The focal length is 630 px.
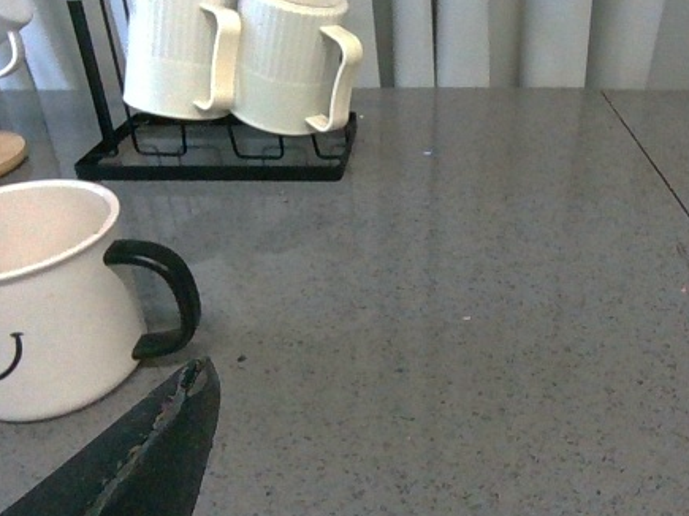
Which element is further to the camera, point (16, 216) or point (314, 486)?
point (16, 216)

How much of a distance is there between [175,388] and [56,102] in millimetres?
742

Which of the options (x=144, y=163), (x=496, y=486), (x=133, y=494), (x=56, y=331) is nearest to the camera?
(x=133, y=494)

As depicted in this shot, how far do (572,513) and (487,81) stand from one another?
57.1cm

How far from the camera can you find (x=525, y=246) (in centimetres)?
42.1

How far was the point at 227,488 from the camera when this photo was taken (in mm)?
276

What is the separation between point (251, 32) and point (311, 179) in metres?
0.132

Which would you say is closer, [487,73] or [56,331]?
[56,331]

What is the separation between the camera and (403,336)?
35.1 centimetres

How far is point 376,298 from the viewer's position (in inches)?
15.07

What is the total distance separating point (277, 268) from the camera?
0.417 m

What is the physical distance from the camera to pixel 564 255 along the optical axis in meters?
0.409

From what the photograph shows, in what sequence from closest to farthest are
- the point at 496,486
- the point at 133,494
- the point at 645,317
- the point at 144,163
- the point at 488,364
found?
the point at 133,494
the point at 496,486
the point at 488,364
the point at 645,317
the point at 144,163

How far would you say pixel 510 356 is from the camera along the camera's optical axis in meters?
0.331

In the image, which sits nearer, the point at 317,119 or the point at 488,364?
the point at 488,364

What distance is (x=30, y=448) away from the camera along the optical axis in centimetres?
30.3

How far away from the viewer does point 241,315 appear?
376 millimetres

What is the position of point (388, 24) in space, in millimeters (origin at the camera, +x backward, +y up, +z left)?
(-719, 272, -52)

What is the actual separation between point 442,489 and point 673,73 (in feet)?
2.099

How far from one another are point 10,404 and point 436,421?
0.646ft

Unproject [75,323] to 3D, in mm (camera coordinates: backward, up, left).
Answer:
(-298, -29, 121)

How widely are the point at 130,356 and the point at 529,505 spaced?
206mm

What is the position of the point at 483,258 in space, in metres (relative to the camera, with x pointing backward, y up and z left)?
(-0.411, 0.000, -0.092)
